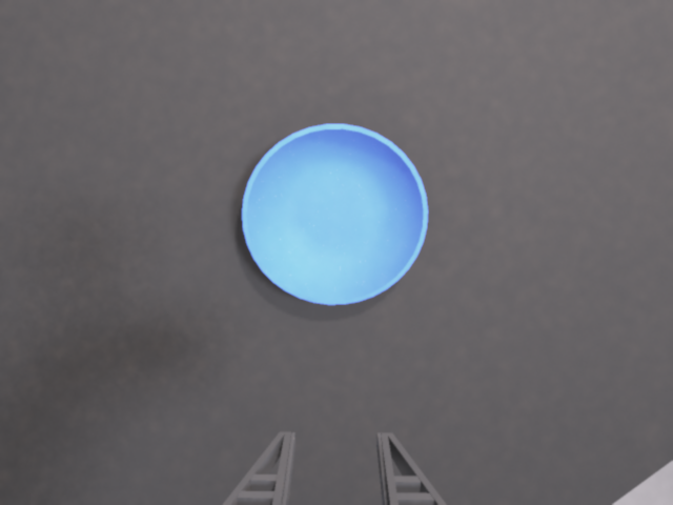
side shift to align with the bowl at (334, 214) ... 0.3 cm left
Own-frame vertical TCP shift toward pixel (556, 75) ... up
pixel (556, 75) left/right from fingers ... 14.9 cm right
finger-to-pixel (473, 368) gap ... 30.7 cm
